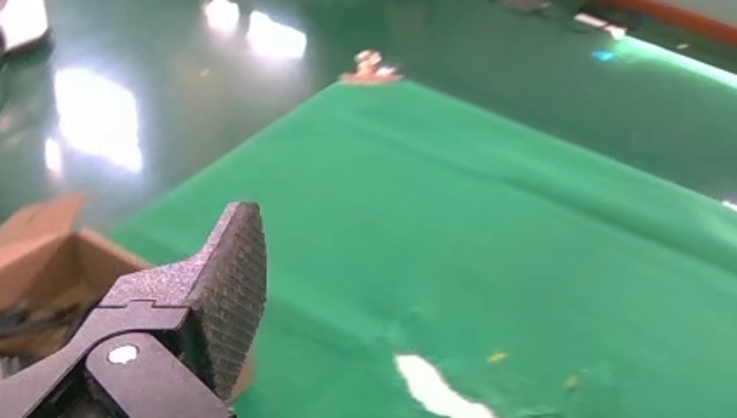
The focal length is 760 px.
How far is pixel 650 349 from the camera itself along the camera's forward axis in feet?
2.039

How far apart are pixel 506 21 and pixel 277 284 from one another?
2432mm

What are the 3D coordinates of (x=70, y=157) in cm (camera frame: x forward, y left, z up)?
(201.8, 74.3, 13.3)

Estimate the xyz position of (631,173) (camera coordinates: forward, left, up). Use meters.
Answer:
(0.820, -0.296, 0.040)

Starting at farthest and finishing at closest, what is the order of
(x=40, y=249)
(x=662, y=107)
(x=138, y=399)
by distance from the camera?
(x=662, y=107)
(x=40, y=249)
(x=138, y=399)

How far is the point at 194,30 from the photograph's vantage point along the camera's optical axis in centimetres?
260.9

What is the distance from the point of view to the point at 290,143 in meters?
0.815

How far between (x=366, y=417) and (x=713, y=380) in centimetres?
28.7

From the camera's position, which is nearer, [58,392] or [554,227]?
[58,392]

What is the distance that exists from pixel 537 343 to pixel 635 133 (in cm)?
185.2

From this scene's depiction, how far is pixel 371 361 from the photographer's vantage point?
59.5 centimetres

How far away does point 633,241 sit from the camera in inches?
28.77

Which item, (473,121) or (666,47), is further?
(666,47)

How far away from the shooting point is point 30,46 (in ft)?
7.953

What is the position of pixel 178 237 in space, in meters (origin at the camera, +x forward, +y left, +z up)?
(0.689, 0.162, -0.024)

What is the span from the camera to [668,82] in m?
2.580

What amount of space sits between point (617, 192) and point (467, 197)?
0.168 meters

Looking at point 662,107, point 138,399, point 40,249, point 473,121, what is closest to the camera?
point 138,399

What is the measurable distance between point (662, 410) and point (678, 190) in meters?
0.311

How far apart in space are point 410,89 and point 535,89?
5.428ft

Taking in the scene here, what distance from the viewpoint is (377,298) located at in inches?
25.48

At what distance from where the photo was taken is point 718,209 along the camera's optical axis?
78.1cm

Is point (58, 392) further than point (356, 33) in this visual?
No
